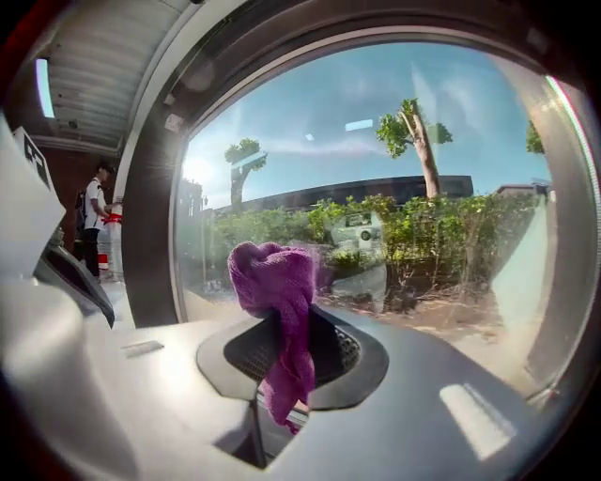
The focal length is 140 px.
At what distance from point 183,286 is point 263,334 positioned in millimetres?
392

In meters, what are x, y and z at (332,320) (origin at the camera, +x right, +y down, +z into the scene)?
(0.020, 0.049, 0.074)

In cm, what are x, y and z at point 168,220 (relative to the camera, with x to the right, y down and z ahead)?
(-33.1, -4.2, 28.5)

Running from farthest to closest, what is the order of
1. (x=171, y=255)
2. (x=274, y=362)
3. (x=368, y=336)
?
(x=171, y=255) → (x=274, y=362) → (x=368, y=336)

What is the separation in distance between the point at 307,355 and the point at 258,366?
4.0 cm

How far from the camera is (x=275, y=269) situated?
97 mm

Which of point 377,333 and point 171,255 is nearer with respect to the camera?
point 377,333

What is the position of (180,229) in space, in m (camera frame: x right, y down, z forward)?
(-0.301, -0.019, 0.301)

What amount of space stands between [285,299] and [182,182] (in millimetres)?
401

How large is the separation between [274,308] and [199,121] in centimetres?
43.6

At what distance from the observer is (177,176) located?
292mm

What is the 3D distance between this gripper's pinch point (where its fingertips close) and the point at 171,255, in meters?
0.364

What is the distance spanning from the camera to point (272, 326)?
0.272 ft

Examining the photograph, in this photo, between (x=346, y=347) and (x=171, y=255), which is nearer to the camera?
(x=346, y=347)

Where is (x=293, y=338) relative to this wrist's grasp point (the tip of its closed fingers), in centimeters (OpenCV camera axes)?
(0.3, 2.0, -1.8)

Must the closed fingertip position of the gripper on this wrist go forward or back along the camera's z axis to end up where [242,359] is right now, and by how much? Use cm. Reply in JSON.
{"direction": "back", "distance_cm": 4.7}

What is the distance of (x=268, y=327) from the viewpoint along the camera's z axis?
0.258 ft

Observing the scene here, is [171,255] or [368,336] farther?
[171,255]

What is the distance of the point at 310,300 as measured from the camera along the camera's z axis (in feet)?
0.308

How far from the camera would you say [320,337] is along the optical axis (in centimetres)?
8.1

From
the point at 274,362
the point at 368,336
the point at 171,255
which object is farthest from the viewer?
the point at 171,255

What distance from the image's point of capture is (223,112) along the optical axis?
9.32 inches

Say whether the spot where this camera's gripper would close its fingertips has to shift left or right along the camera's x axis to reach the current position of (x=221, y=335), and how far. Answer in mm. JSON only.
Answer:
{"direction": "left", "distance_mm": 32}

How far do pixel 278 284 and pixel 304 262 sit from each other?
24 mm

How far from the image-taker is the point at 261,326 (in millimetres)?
74

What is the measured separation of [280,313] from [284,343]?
0.091 ft

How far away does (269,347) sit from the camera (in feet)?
0.267
